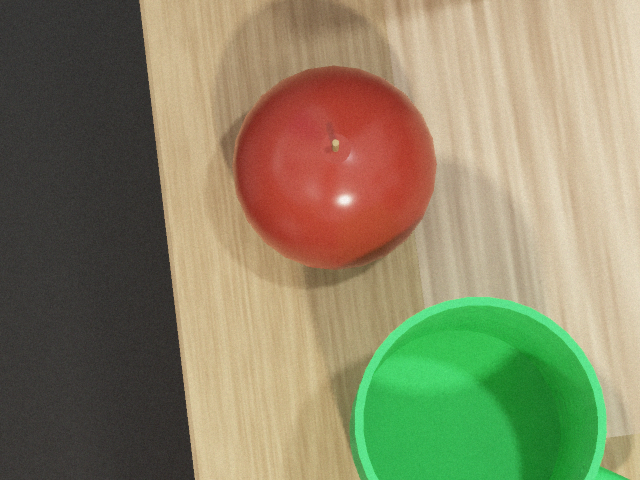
What's the spatial distance between the point at [330, 85] and the point at [48, 170]? Give it in cm. Roughly is fine.
Answer: 79
Less than 90 cm between the lens and the point at [485, 248]?
Answer: Yes
What's the distance from my viewpoint to the point at [330, 85]? Give it in cm. Roughly is fine.
Answer: 63
distance camera the point at [360, 183]
Give it in cm. Roughly is fine.
Answer: 62
closer to camera: the point at [382, 460] or the point at [48, 170]?
Answer: point at [382, 460]
How far into the scene is the point at [71, 305], counting from the camera? Give it in cm. Roughly is fine.
Answer: 137
